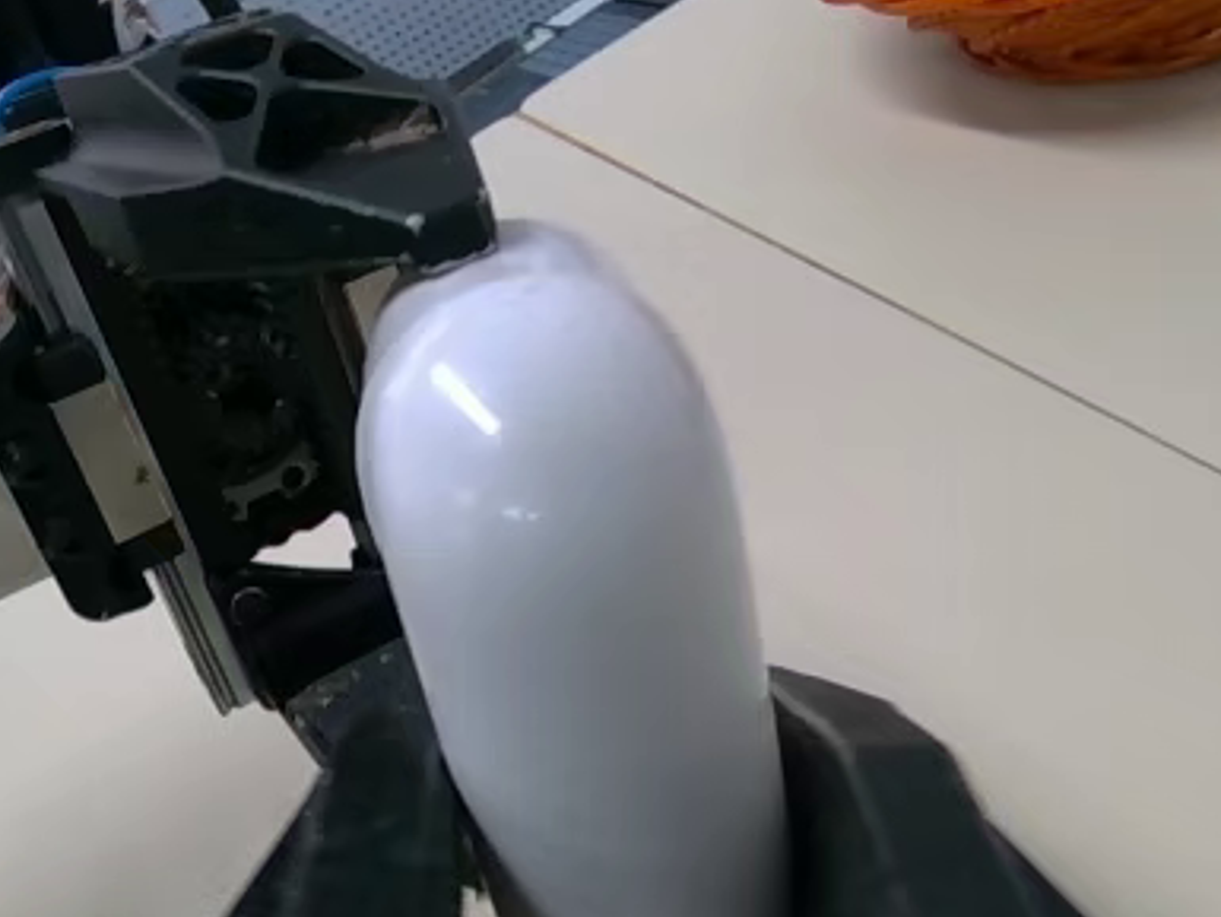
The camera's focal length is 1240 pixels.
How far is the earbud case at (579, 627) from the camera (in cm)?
7.5
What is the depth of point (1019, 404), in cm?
33.3
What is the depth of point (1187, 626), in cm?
26.3
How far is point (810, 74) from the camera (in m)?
0.524
